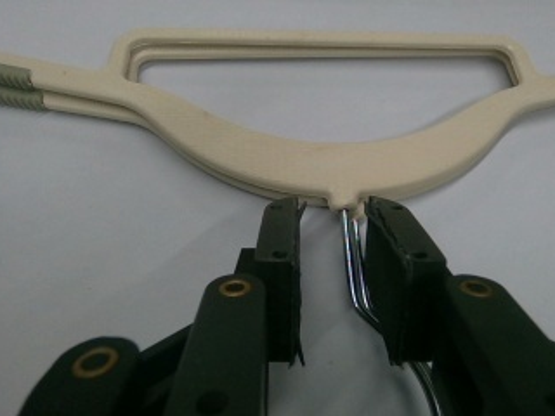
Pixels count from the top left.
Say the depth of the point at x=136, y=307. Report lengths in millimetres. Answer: 104
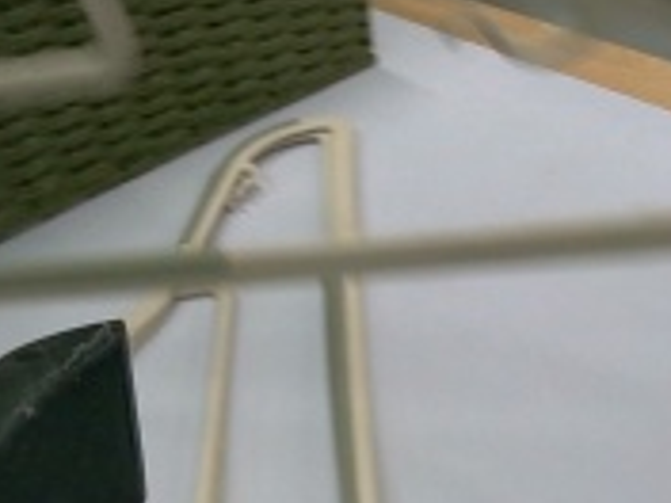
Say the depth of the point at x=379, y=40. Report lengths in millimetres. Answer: 595
